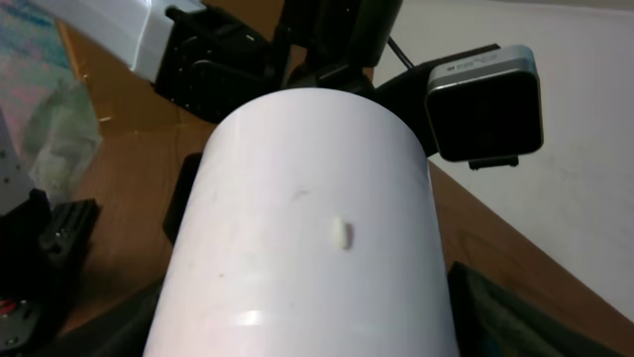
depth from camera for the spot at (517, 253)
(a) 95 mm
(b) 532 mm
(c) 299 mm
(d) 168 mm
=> (b) 532 mm
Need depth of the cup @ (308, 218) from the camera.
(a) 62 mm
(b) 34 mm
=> (a) 62 mm
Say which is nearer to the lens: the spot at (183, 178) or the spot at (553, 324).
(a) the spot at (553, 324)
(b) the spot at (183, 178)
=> (a) the spot at (553, 324)
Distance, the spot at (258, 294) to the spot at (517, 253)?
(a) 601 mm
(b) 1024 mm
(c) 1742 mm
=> (a) 601 mm
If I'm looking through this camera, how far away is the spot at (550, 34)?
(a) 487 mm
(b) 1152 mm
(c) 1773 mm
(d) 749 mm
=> (a) 487 mm
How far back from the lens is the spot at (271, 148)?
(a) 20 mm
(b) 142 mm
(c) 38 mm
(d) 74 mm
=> (d) 74 mm
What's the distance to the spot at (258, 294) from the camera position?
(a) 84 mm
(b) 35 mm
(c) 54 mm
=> (c) 54 mm
